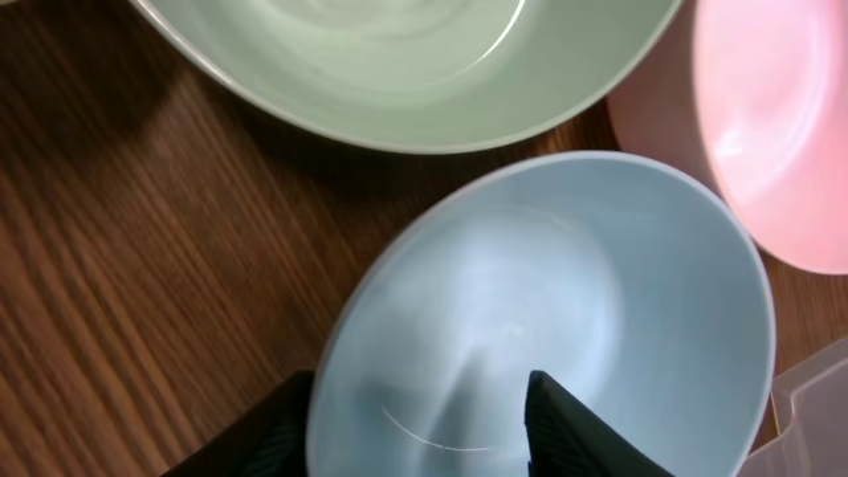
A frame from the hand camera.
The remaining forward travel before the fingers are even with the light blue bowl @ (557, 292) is 4 cm.
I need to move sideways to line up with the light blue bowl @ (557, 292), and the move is 4 cm to the right.
